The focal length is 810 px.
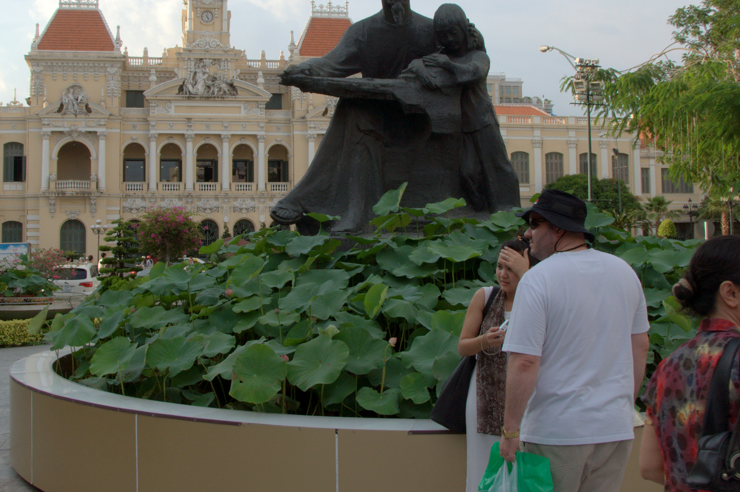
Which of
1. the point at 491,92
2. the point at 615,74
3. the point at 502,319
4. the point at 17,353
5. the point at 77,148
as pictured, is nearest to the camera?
the point at 502,319

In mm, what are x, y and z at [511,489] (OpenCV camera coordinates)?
(364, 627, 2181)

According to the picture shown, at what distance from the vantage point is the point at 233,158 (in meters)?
46.8

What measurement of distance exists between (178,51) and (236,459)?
157 feet

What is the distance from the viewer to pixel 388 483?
2.94 m

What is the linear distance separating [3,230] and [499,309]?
45391mm

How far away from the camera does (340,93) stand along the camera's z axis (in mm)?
4683

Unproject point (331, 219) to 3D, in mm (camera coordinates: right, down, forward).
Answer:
(-219, -155, 4600)

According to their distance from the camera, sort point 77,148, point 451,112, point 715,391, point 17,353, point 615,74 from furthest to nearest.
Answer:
point 77,148 → point 615,74 → point 17,353 → point 451,112 → point 715,391

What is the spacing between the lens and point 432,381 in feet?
10.6

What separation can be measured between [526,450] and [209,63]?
44.7 meters

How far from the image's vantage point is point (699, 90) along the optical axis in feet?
58.5

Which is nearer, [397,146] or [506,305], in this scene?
[506,305]

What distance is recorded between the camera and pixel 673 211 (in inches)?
1778

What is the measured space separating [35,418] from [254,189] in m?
41.1

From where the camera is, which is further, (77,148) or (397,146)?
(77,148)

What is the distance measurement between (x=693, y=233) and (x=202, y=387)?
48.9 meters

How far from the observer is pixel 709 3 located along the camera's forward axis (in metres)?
26.9

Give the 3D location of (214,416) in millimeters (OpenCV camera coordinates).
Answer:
(-590, 640, 3110)

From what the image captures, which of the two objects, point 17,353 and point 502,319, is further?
point 17,353

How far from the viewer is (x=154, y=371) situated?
3939mm

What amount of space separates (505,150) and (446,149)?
421 mm

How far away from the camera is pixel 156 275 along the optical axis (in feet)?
17.6
